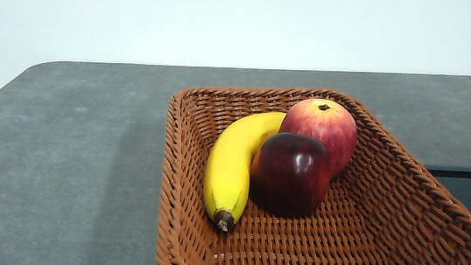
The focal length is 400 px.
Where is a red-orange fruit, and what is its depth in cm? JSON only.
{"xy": [325, 128], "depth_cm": 34.1}
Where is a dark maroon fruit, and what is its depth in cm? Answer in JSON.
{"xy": [290, 171], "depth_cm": 30.8}
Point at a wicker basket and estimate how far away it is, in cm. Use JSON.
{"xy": [412, 228], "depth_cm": 28.3}
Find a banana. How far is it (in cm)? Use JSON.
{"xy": [233, 162], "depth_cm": 32.9}
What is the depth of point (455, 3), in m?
0.676
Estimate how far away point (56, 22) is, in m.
0.675
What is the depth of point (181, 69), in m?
0.712
